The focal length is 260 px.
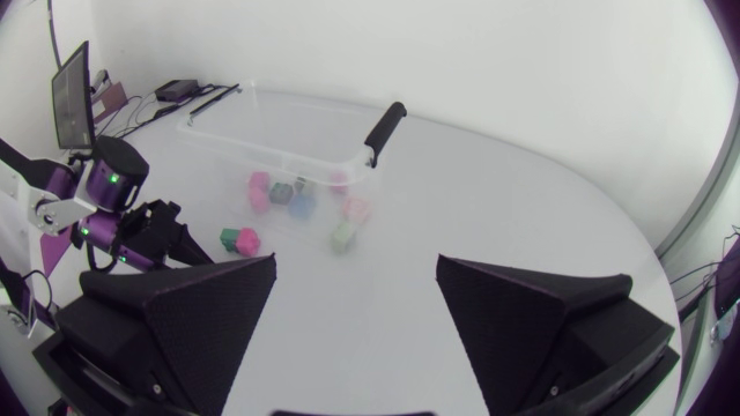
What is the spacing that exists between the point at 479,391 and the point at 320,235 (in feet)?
1.02

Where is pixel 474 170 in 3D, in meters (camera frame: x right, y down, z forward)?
(0.235, -0.050, 0.500)

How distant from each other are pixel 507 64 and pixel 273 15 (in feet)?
2.11

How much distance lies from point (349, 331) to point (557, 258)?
355mm

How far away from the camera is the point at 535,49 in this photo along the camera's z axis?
1.351ft

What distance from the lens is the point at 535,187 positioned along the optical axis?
0.47 metres

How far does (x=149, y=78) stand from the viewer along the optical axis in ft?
3.51

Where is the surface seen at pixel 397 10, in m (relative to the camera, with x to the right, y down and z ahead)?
(0.087, -0.424, 0.495)

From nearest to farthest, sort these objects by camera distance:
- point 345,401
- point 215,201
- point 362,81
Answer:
1. point 345,401
2. point 215,201
3. point 362,81

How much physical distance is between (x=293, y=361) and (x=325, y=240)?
0.18m

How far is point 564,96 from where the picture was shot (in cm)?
44.1

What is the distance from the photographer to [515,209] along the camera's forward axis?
42.2 centimetres

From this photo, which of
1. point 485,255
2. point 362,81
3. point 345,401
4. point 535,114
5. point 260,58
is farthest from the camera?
point 260,58

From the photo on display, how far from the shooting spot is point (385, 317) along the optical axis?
0.978ft

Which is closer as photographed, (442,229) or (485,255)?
(485,255)

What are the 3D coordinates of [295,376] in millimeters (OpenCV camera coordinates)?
(-73, 207, 241)

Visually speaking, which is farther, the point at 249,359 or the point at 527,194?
the point at 527,194

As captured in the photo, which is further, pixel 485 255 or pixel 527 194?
pixel 527 194

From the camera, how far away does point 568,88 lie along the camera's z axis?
1.390 ft

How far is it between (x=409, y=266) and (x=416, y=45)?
0.49 metres

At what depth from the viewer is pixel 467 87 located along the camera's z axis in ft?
1.81

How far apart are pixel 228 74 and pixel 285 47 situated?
0.31 metres

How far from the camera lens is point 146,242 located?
206mm
